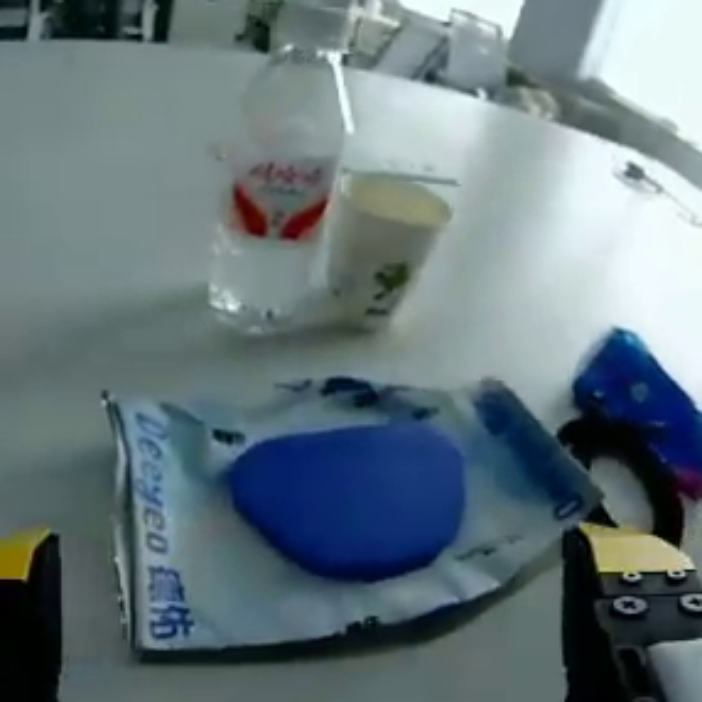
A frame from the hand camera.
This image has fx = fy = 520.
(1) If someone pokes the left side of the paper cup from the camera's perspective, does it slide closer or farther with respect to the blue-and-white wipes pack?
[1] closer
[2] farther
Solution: 2
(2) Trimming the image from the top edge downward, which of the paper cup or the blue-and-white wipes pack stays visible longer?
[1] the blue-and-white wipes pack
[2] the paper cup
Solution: 1
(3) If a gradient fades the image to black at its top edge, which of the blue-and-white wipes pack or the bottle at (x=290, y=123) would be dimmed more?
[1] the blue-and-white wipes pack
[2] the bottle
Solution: 2
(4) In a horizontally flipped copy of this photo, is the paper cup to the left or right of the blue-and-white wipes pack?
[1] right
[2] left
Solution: 2
